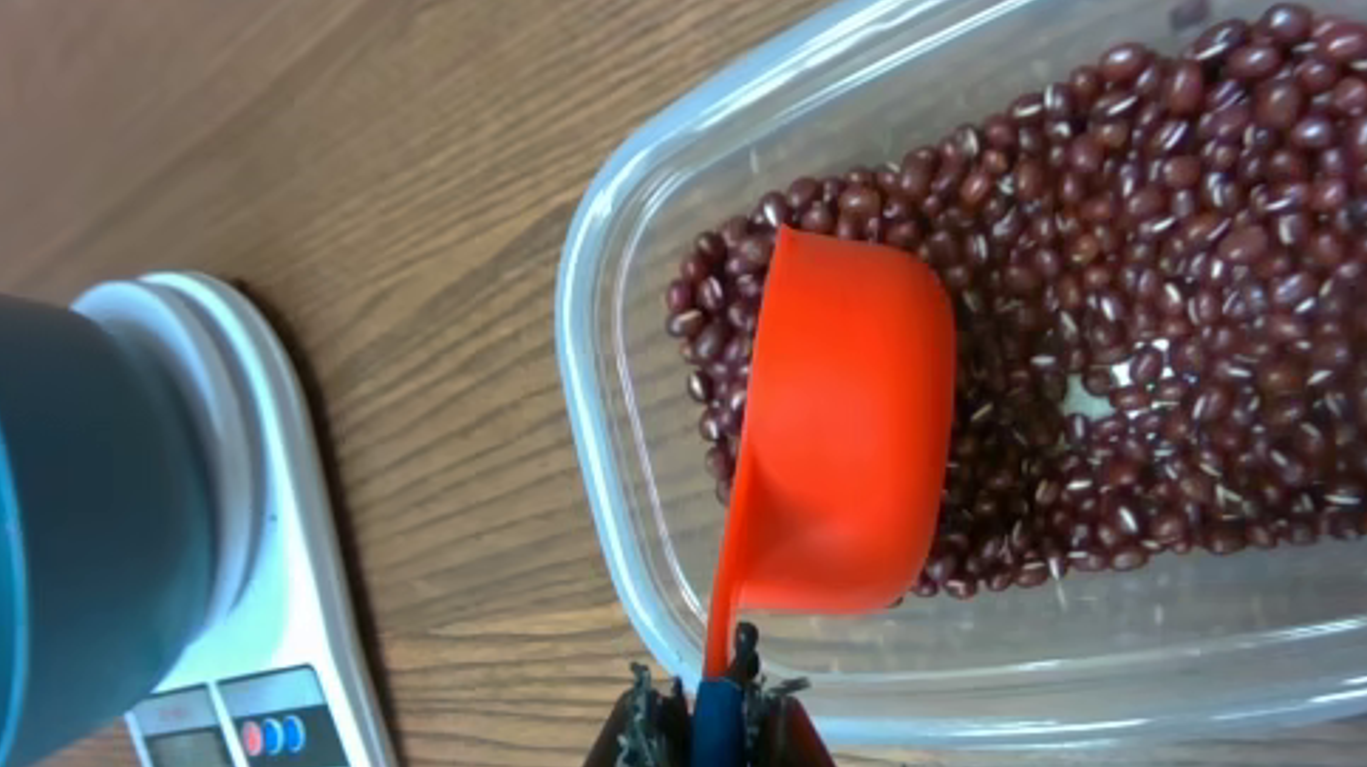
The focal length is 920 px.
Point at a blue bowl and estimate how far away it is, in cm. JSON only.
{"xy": [26, 510], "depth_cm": 24.5}
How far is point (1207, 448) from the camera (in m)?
0.170
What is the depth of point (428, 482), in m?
0.312
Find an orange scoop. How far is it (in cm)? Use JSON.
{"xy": [850, 386], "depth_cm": 13.5}
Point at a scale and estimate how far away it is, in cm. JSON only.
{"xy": [258, 734], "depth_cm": 34.3}
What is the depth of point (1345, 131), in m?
0.145
